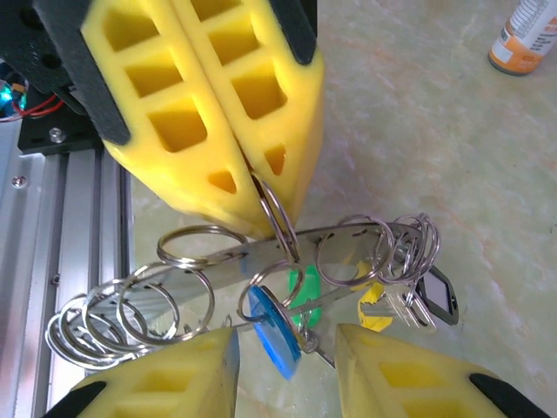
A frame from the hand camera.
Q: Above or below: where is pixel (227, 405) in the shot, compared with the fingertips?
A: Pixel (227, 405) appears below the fingertips in the shot.
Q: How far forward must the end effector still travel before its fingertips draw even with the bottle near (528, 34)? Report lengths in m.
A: Roughly 0.315 m.
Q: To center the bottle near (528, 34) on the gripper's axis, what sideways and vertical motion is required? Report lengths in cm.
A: Move 25.0 cm right and 9.1 cm up.
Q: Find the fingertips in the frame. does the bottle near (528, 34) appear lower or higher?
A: The bottle near (528, 34) is higher in the frame.
